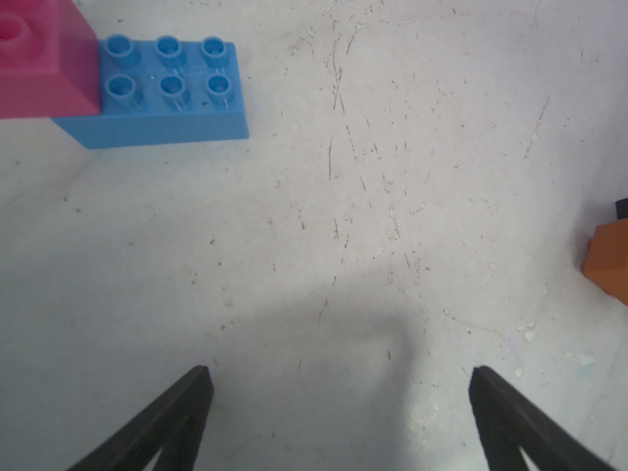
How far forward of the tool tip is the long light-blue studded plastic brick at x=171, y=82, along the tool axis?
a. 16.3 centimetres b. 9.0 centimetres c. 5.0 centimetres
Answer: c. 5.0 centimetres
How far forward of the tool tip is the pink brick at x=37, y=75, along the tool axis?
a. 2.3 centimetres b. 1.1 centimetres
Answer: a. 2.3 centimetres
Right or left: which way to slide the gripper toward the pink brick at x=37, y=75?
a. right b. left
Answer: b. left
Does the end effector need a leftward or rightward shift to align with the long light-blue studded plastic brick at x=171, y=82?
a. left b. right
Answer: a. left
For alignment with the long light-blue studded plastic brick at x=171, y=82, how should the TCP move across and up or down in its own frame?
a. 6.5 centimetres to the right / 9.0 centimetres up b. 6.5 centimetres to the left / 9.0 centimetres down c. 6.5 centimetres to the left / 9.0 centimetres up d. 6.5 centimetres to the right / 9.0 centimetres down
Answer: c. 6.5 centimetres to the left / 9.0 centimetres up
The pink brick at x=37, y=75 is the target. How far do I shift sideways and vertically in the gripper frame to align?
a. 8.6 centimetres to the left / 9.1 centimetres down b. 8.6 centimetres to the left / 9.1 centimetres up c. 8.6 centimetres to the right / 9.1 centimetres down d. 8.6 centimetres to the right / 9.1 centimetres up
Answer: b. 8.6 centimetres to the left / 9.1 centimetres up
